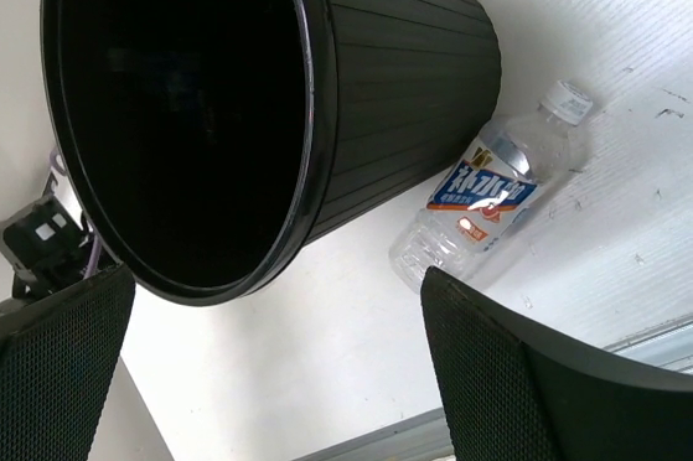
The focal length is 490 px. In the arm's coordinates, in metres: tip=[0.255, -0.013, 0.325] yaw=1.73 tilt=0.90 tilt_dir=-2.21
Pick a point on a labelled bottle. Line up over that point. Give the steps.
Labelled bottle: pixel (521, 154)
Spot straight below the gripper: (535, 164)
Offset right in the picture ~ -0.010 m
Offset up in the picture ~ 0.006 m
Picture right, in the arm's axes = (cos(yaw), sin(yaw)) = (cos(1.73), sin(1.73)) = (-0.159, 0.987)
Picture up, in the arm's axes = (-sin(yaw), cos(yaw)) = (-0.987, -0.159)
Move = offset right * picture right + offset up * picture up = -0.010 * (-0.159, 0.987) + 0.006 * (-0.987, -0.159) = (-0.004, -0.011) m
Goal = tip + move = (0.255, -0.013) + (-0.004, -0.011) = (0.251, -0.024) m
Distance to move = sqrt((-0.004)**2 + (-0.011)**2) = 0.012 m
Lined up before the move (within 0.02 m)? 0.012 < 0.02, so yes
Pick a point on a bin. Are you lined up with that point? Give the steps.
Bin: pixel (198, 123)
Spot straight below the gripper: (535, 164)
Offset right in the picture ~ -0.226 m
Offset up in the picture ~ 0.020 m
Picture right, in the arm's axes = (cos(yaw), sin(yaw)) = (cos(1.73), sin(1.73)) = (-0.159, 0.987)
Picture up, in the arm's axes = (-sin(yaw), cos(yaw)) = (-0.987, -0.159)
Move = offset right * picture right + offset up * picture up = -0.226 * (-0.159, 0.987) + 0.020 * (-0.987, -0.159) = (0.016, -0.226) m
Goal = tip + move = (0.255, -0.013) + (0.016, -0.226) = (0.271, -0.239) m
Distance to move = sqrt(0.016**2 + (-0.226)**2) = 0.227 m
Lined up (within 0.02 m)? 0.227 >= 0.02, so no
